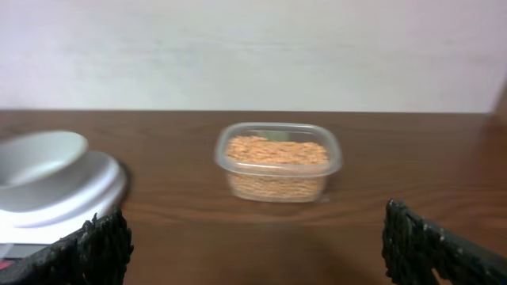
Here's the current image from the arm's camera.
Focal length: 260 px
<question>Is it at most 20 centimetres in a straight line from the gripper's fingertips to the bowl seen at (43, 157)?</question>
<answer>No.</answer>
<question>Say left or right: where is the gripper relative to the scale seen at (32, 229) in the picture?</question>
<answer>Right.</answer>
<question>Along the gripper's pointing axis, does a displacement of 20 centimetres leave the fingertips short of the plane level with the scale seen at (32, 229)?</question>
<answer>No.</answer>
